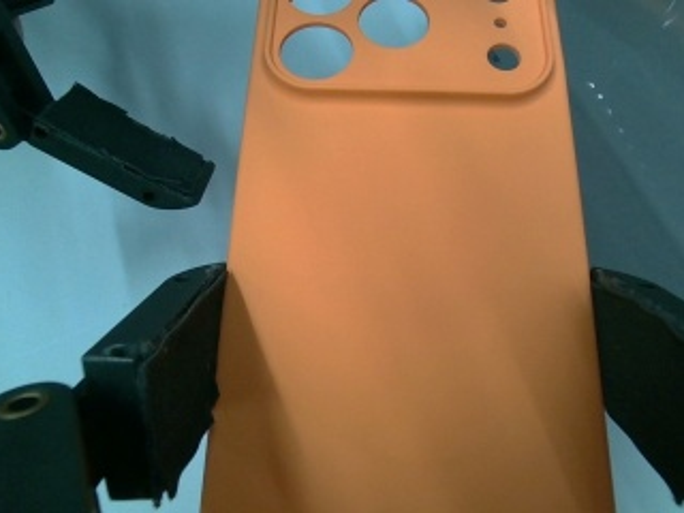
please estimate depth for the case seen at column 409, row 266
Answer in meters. Maybe 0.082 m.
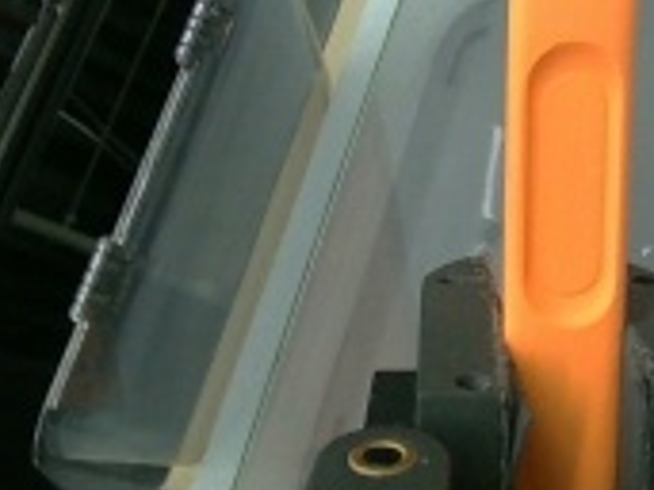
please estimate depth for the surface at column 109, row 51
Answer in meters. Maybe 1.637 m.
